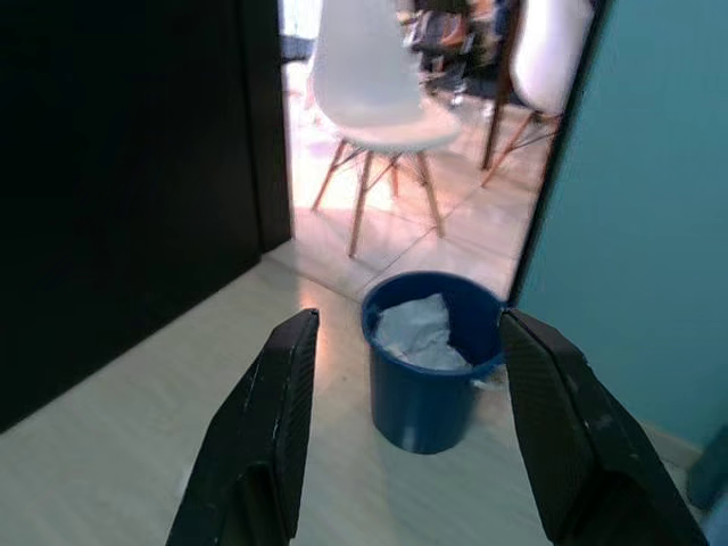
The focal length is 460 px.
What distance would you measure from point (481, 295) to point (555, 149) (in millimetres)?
304

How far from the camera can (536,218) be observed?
872 mm

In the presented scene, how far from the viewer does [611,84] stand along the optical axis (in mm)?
691

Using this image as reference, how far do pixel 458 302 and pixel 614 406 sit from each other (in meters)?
0.90

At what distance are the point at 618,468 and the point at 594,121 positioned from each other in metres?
0.78

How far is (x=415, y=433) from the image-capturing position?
2.881ft

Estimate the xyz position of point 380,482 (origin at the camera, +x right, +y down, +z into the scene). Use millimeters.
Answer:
(32, 421, 898)

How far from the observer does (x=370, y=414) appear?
1.02 meters

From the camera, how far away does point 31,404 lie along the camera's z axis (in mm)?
961

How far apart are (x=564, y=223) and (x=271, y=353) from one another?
0.85 metres

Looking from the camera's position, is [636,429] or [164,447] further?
[164,447]

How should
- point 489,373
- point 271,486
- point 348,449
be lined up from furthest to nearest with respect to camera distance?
1. point 348,449
2. point 489,373
3. point 271,486

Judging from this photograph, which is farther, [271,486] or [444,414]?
[444,414]

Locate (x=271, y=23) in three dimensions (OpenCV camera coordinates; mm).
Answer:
(-237, -619, 1178)

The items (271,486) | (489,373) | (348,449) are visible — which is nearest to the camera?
(271,486)

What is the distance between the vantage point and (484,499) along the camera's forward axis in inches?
34.48

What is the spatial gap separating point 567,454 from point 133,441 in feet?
3.43

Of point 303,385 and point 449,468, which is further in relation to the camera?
point 449,468

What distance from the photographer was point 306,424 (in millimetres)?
91

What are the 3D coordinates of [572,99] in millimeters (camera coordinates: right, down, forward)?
(332, -266, 737)

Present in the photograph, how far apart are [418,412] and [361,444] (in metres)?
0.20

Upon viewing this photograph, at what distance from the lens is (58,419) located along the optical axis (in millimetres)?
969

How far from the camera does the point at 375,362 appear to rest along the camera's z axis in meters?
0.82
